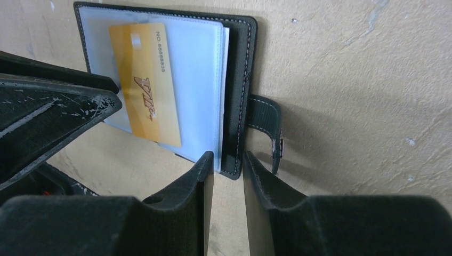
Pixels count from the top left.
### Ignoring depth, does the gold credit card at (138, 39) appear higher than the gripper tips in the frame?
yes

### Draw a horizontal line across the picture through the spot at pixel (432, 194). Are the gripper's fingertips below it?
no

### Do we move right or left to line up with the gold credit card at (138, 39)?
left

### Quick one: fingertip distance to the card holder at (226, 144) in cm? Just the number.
0.8

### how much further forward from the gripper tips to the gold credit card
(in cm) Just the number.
6.2

